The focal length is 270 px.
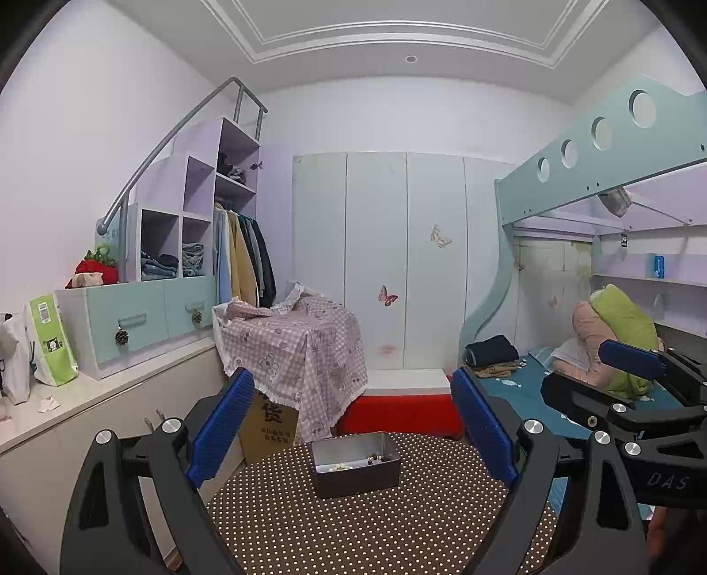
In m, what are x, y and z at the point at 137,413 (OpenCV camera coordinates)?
(-0.696, 0.373, 0.609)

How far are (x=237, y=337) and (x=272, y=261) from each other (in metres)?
0.76

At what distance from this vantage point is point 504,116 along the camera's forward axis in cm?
153.6

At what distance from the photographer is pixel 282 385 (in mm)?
1035

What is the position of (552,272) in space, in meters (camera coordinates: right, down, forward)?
(1.418, -0.172, 1.587)

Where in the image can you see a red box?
(402, 416)

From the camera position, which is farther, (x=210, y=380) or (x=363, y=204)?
(x=363, y=204)

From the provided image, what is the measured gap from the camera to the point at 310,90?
169.4cm

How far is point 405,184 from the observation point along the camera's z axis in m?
1.68

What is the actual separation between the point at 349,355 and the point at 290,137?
1.59 meters

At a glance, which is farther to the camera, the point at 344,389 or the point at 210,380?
the point at 344,389

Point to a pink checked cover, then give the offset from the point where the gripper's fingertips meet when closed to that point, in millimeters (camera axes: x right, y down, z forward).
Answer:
[301, 341], offset (-211, 140, 924)

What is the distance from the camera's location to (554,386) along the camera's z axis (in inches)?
4.05

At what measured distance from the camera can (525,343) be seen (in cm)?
166.7

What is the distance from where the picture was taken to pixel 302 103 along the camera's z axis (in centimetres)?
171.1

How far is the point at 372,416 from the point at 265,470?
3.750 ft

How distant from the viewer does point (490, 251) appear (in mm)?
1650

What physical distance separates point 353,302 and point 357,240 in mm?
406
